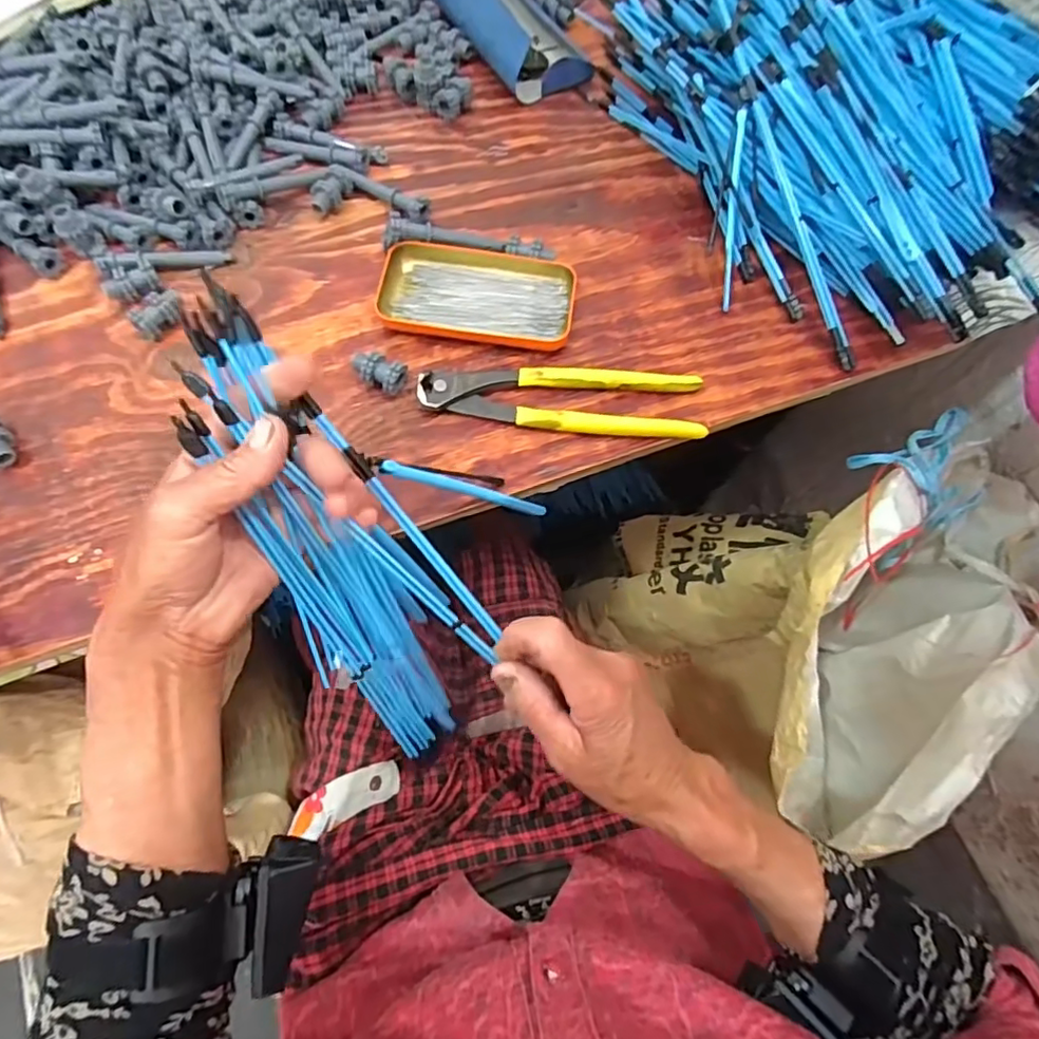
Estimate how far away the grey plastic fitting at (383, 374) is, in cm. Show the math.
Opposite edges: (350, 361), (407, 382)
Physical span across the view ≈ 4.3 cm
Span in the image = sqrt((407 - 350)^2 + (382 - 361)^2) = 61 px
Focal length ≈ 610 px
Depth = focal length * physical span / span in the image = 610 * 4.3 / 61 = 43.0 cm
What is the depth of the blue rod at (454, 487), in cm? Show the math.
Opposite edges: (379, 463), (546, 512)
Physical span across the view ≈ 11.3 cm
Span in the image = sqrt((546 - 379)^2 + (512 - 463)^2) = 174 px
Depth = focal length * physical span / span in the image = 610 * 11.3 / 174 = 39.6 cm
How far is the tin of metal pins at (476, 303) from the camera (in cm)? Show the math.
Opposite edges: (379, 282), (574, 310)
Physical span across the view ≈ 14.9 cm
Span in the image = sqrt((574 - 379)^2 + (310 - 282)^2) = 197 px
Depth = focal length * physical span / span in the image = 610 * 14.9 / 197 = 46.1 cm
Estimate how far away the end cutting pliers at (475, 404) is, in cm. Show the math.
Opposite edges: (421, 406), (701, 423)
Physical span across the view ≈ 19.9 cm
Span in the image = sqrt((701 - 421)^2 + (423 - 406)^2) = 281 px
Depth = focal length * physical span / span in the image = 610 * 19.9 / 281 = 43.2 cm
